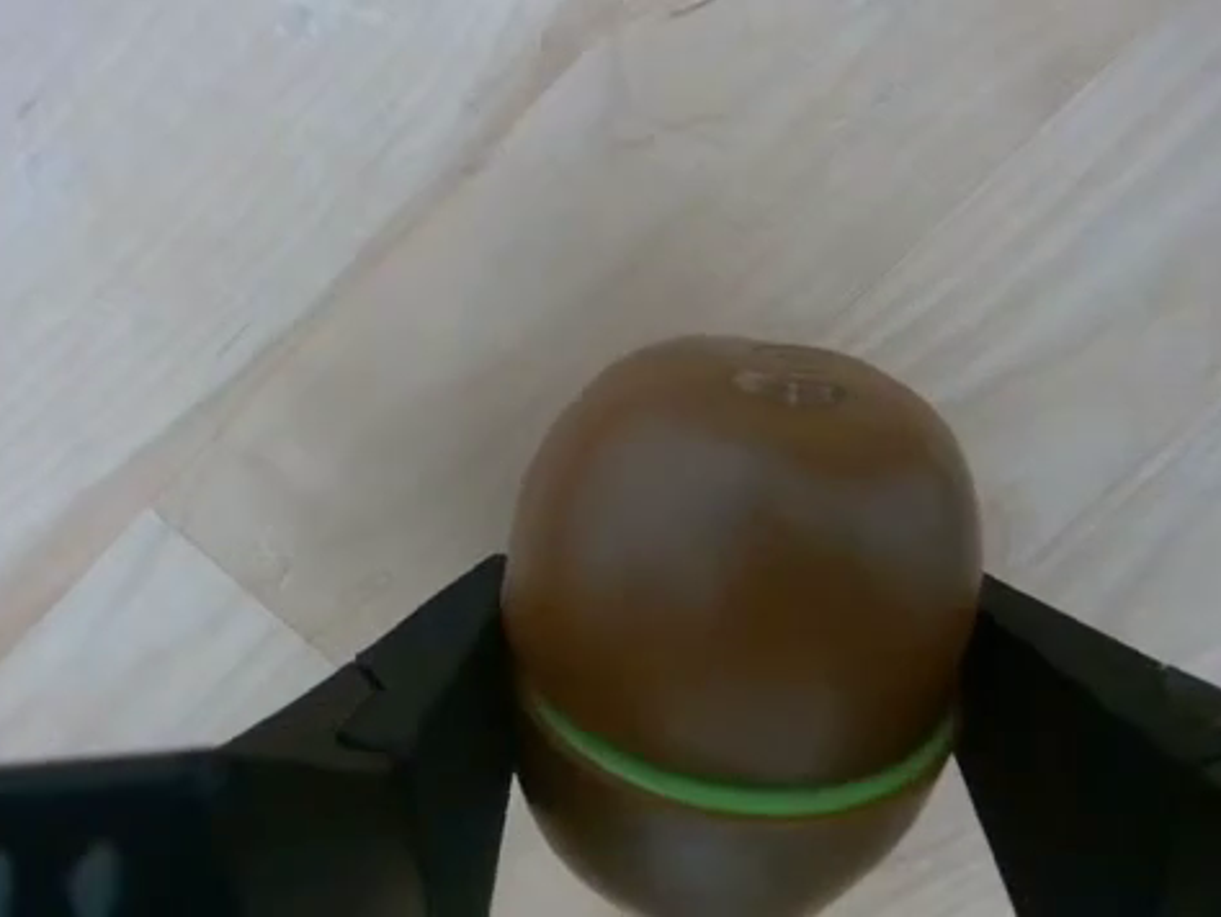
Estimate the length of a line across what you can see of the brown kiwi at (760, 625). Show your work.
Physical span: about 4.8 cm
Edge pixels: (506, 625), (972, 625)
Span in pixels = 972 - 506 = 466 px
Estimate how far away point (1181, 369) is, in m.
0.117
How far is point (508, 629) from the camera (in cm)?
8.6
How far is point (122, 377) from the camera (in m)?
0.109
